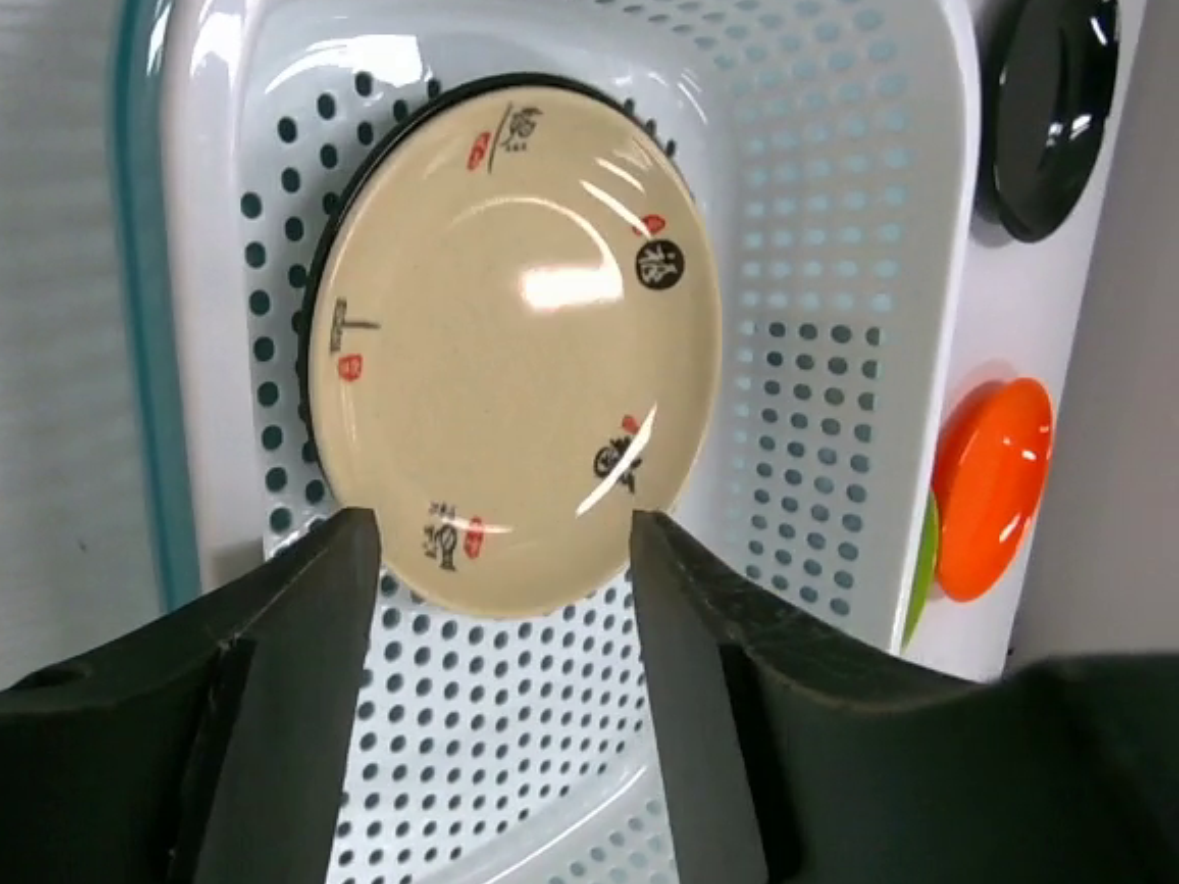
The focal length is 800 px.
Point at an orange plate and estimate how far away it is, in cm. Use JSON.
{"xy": [996, 448], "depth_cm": 50.9}
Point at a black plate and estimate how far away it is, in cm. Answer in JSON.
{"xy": [1053, 58], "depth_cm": 43.2}
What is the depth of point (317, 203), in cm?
20.4
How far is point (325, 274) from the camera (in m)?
0.186
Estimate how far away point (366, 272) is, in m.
0.198
